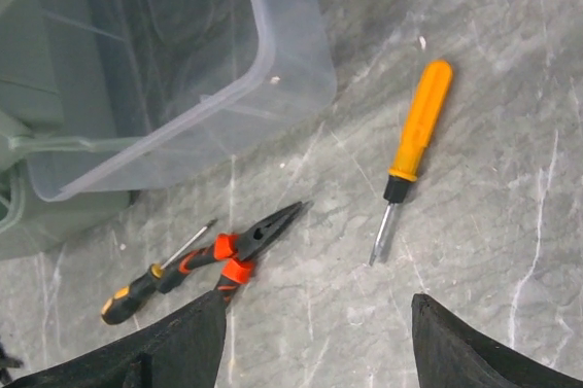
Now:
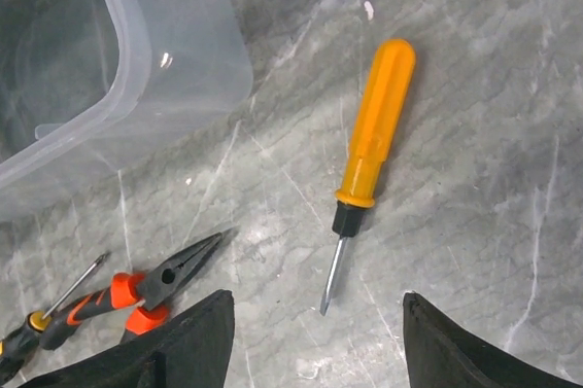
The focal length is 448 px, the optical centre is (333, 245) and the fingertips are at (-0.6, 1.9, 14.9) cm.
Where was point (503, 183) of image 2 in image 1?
[515, 166]
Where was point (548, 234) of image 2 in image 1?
[549, 205]
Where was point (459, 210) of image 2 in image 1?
[481, 186]
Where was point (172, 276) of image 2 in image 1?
[261, 234]
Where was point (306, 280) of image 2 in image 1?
[361, 241]
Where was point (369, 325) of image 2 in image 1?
[406, 279]
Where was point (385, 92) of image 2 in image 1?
[427, 96]
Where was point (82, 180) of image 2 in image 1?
[207, 162]
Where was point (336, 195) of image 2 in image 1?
[388, 171]
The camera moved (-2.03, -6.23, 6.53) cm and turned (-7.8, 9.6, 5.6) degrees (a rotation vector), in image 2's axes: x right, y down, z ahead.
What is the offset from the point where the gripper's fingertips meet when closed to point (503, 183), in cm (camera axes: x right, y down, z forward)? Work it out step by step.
In image 1: (515, 166)
Lens distortion: small
With the camera's turn undone = (515, 166) rotated by (7.8, -9.6, -5.6) degrees = (426, 93)
Disparity in y = 93 - 183 = -90 px
Pixels from centre = 93 - 245 = -152 px
Depth = (focal length · move down - pixels from centre · move ahead) / disparity = (448 · (-6.23) - (-152) · 6.53) / (-90) = (-2791.04 - (-992.56)) / (-90) = -1798.48 / (-90) = 20.0 cm
Right of the camera = (x - centre x) · depth / focal length = (503 - 333) · 20.0 / 448 = 7.6 cm
Down from the camera = (y - centre y) · depth / focal length = (183 - 245) · 20.0 / 448 = -2.8 cm
From the fingertips = (right, down, depth) - fingertips = (7.6, -2.8, 20.0) - (-0.6, 1.9, 14.9) = (8.2, -4.7, 5.1) cm
Would the fingertips close on that exact spot? no
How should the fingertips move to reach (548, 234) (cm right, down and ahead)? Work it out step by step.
In image 1: (549, 205)
Lens distortion: small
With the camera's turn undone = (549, 205) rotated by (7.8, -9.6, -5.6) degrees = (459, 130)
Disparity in y = 130 - 234 = -104 px
Pixels from centre = 130 - 245 = -115 px
Depth = (focal length · move down - pixels from centre · move ahead) / disparity = (448 · (-6.23) - (-115) · 6.53) / (-104) = (-2791.04 - (-750.95)) / (-104) = -2040.09 / (-104) = 19.6 cm
Right of the camera = (x - centre x) · depth / focal length = (548 - 333) · 19.6 / 448 = 9.4 cm
Down from the camera = (y - centre y) · depth / focal length = (234 - 245) · 19.6 / 448 = -0.5 cm
From the fingertips = (right, down, depth) - fingertips = (9.4, -0.5, 19.6) - (-0.6, 1.9, 14.9) = (10.0, -2.4, 4.7) cm
Would the fingertips close on that exact spot? no
